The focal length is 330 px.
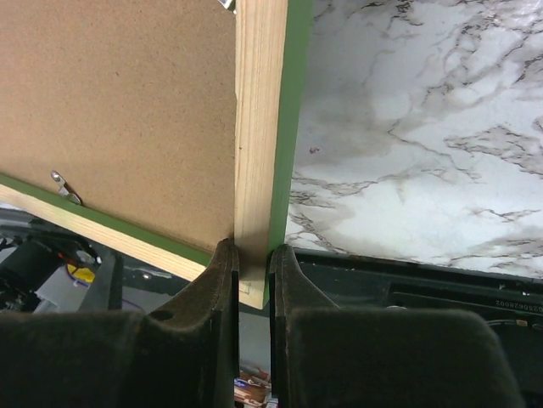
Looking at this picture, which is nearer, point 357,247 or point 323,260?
point 357,247

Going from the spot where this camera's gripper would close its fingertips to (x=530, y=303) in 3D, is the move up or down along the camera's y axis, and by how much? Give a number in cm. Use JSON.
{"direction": "down", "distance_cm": 5.7}

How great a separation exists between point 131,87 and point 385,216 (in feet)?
0.612

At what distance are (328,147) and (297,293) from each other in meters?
0.149

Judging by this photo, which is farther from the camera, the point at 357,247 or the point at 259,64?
the point at 357,247

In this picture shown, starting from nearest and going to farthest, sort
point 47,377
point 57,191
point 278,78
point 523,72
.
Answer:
point 47,377 < point 278,78 < point 523,72 < point 57,191

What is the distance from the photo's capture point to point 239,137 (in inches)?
4.13

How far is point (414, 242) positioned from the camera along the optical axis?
254 mm

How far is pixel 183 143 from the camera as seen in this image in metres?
0.132

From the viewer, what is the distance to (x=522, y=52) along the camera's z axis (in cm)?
14.9

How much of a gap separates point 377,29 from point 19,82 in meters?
0.181

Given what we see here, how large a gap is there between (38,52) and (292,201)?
0.182 m

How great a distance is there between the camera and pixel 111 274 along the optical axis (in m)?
0.241

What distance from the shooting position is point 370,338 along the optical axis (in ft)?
0.108

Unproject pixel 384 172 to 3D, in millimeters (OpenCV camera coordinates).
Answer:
(73, -22, 218)

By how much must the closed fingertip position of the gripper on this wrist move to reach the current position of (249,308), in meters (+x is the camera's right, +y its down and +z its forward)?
(-0.025, 0.113, 0.280)

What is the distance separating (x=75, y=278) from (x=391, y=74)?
0.607 metres

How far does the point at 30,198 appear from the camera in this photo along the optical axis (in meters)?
0.189

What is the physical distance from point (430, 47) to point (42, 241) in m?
0.558

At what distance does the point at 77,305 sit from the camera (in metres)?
0.663

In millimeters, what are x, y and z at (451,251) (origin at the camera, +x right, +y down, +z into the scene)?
(133, 34, 247)

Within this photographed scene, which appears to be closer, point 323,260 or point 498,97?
point 498,97

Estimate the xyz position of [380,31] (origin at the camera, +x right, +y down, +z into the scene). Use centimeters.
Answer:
(5.2, -8.6, 16.2)

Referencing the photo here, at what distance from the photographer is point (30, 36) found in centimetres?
14.8

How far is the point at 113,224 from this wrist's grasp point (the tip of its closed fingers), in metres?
0.081

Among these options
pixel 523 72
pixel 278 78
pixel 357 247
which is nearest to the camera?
pixel 278 78

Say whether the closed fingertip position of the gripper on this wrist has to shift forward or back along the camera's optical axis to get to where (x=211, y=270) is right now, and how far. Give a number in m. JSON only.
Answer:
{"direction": "back", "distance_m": 0.043}
